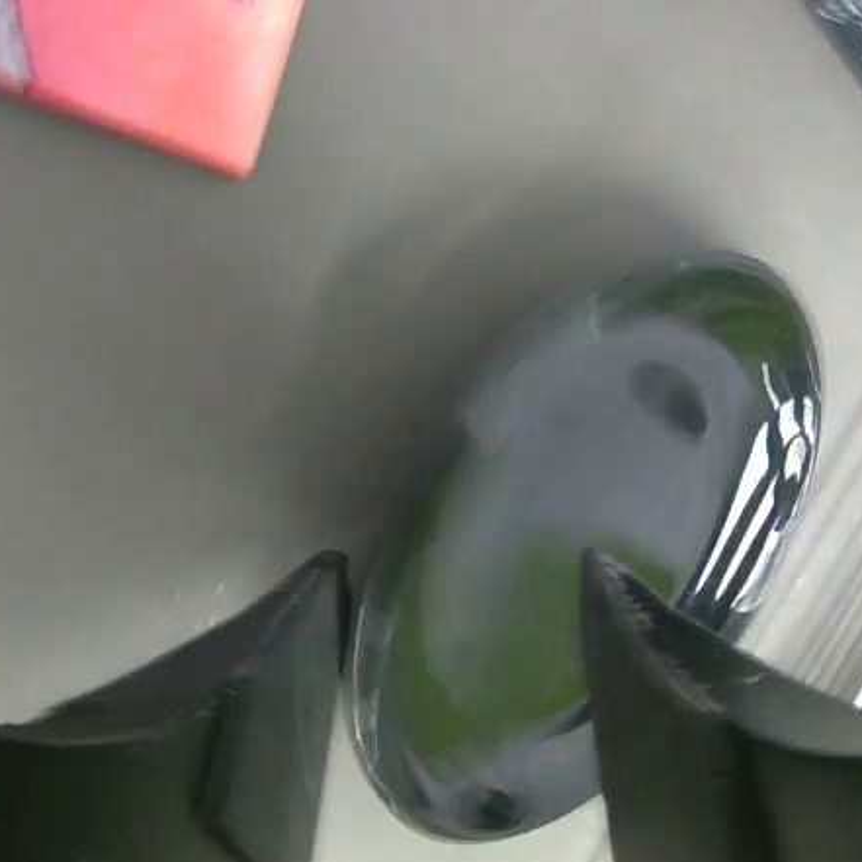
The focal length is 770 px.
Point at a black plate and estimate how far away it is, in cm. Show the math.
Location: (603, 509)
Edge pixels: (407, 821), (757, 262)
Apparent size = √((757 − 407)² + (821 − 262)²) = 660 px
Real size ≈ 15.4 cm
Distance from the camera = focal length × real size ÷ apparent size = 770 × 15.4 ÷ 660 = 18.0 cm
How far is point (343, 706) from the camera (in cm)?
18.1
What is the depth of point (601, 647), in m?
0.114
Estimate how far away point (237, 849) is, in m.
0.078
